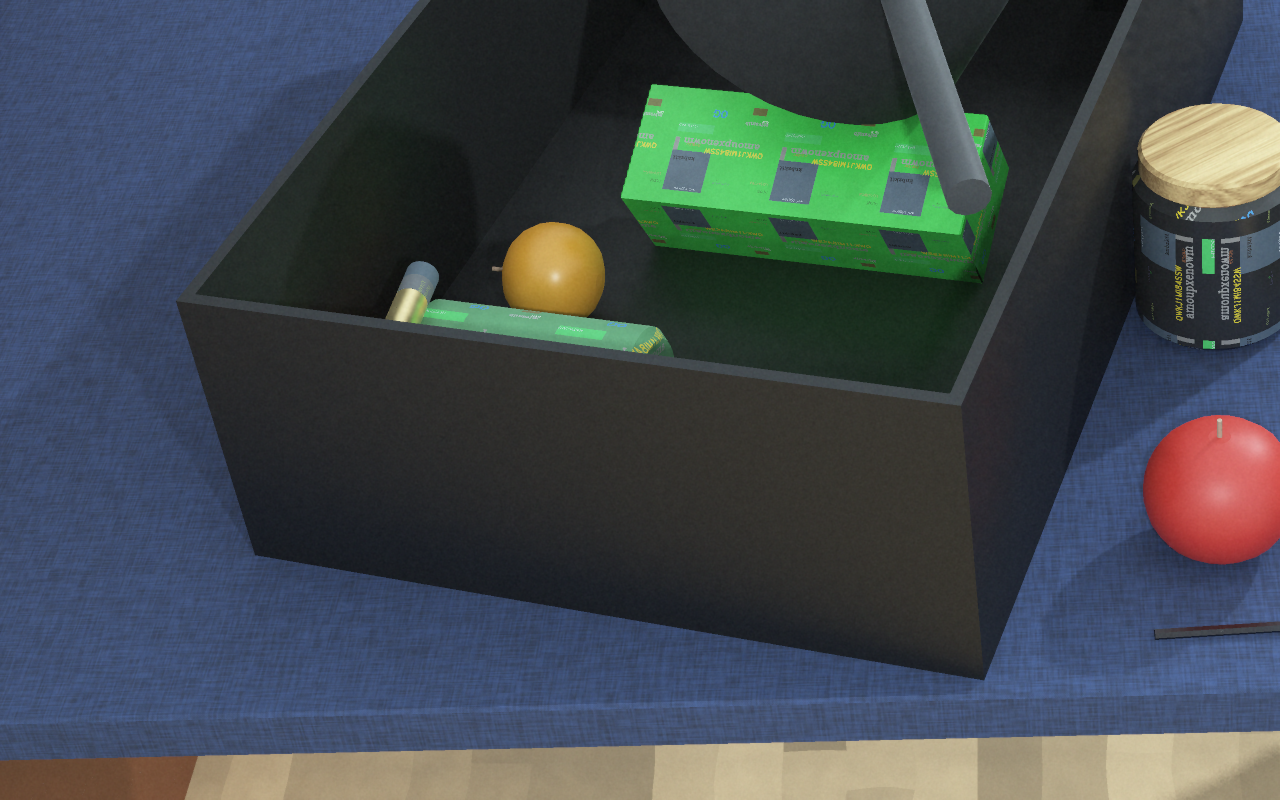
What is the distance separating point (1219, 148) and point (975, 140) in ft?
0.459

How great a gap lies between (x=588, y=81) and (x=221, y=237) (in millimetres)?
260

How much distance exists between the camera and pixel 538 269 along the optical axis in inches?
58.67

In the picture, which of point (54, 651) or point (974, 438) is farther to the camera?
point (54, 651)

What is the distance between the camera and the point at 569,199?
1.632m

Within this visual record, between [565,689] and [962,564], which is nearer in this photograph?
[962,564]

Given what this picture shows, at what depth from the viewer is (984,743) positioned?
87.81 inches

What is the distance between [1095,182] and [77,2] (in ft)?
2.853

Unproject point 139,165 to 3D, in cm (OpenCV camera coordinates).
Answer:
(-32.6, -15.3, 173.8)

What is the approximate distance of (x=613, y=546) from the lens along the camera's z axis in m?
1.309

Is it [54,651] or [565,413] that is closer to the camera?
[565,413]

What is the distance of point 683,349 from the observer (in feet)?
4.921

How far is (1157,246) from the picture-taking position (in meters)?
1.408

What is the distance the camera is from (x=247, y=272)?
4.461ft

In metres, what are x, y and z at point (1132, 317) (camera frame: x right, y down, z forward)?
(0.271, -0.045, 1.470)

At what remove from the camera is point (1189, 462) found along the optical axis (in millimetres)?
1276

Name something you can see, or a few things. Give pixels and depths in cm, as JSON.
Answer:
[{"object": "jar", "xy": [1208, 226], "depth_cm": 138.1}]

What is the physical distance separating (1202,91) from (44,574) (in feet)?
2.392
